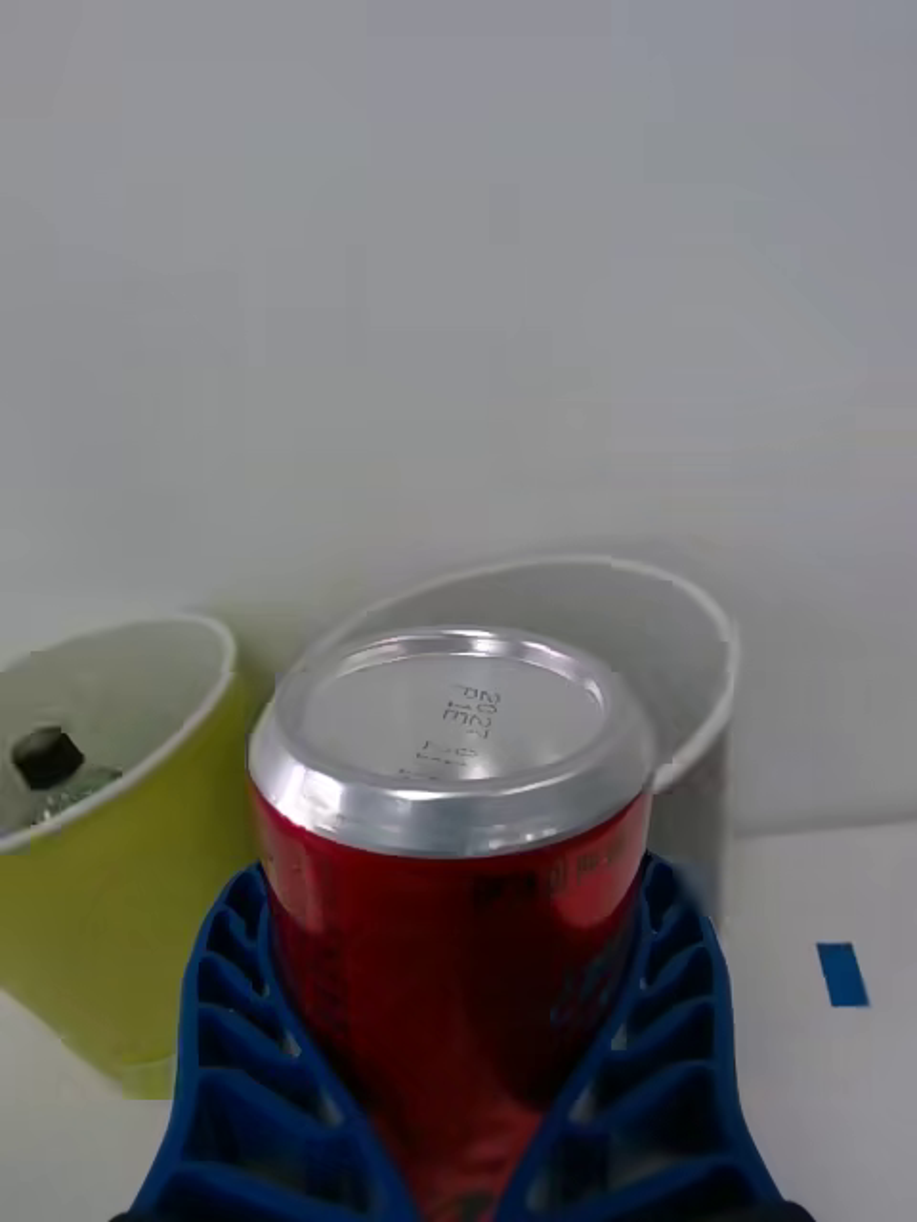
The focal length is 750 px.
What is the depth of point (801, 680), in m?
0.44
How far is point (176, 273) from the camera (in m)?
0.37
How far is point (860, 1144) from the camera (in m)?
0.34
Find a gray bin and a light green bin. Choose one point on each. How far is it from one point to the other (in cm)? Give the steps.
Gray bin: pixel (696, 642), depth ~ 37.0 cm
Light green bin: pixel (115, 841), depth ~ 33.7 cm
Gap across the image ~ 28.7 cm
Depth gap = 37.0 - 33.7 = 3.3 cm
Total distance = sqrt(gap across the image**2 + depth gap**2) = sqrt(28.7**2 + 3.3**2) = 28.9 cm
